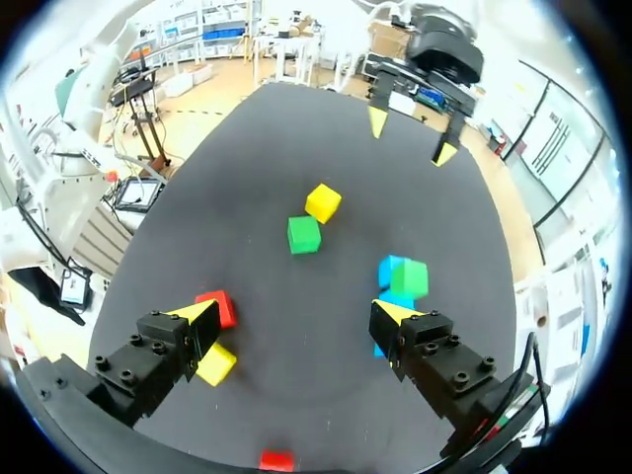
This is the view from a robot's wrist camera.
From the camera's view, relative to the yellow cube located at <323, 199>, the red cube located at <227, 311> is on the left.
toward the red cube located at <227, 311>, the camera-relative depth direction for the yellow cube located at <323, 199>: closer
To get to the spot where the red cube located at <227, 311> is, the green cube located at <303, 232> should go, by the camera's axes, 6.7 cm to the left, 6.9 cm down and 5.2 cm back.
